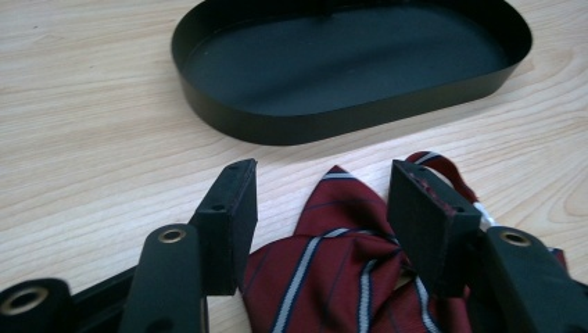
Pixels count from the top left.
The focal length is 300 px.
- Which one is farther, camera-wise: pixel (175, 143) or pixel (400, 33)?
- Pixel (400, 33), I'd say.
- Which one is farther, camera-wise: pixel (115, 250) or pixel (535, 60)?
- Pixel (535, 60), I'd say.
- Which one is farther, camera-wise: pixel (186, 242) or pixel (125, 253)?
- Pixel (125, 253), I'd say.
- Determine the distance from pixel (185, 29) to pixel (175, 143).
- They're about 9.4 centimeters apart.
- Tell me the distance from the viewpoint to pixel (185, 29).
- Depth: 23.0 centimeters.
